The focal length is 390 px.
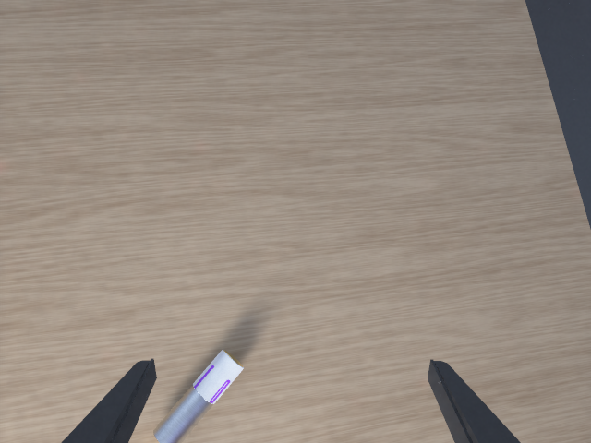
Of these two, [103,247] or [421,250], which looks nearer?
[103,247]

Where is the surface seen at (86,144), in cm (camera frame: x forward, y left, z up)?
(31.7, 17.1, 6.3)

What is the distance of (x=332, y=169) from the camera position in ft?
1.12

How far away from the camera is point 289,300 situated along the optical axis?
1.021 feet

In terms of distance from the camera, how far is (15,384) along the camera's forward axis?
0.27 m

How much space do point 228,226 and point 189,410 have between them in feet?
0.45

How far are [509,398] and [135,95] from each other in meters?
0.40

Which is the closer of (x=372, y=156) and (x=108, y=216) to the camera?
(x=108, y=216)

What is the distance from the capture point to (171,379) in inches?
11.30

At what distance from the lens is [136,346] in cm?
28.9

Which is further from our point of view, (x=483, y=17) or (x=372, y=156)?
(x=483, y=17)

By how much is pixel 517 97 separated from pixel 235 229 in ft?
1.00

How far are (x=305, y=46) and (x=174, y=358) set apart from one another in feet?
0.96

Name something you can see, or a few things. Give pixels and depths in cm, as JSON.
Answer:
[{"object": "battery", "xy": [199, 399], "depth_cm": 26.8}]

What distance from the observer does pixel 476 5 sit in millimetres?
401

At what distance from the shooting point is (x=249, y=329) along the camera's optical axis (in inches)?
11.89

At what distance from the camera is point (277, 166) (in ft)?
1.10

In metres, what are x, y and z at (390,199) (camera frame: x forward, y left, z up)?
(0.342, -0.083, 0.019)
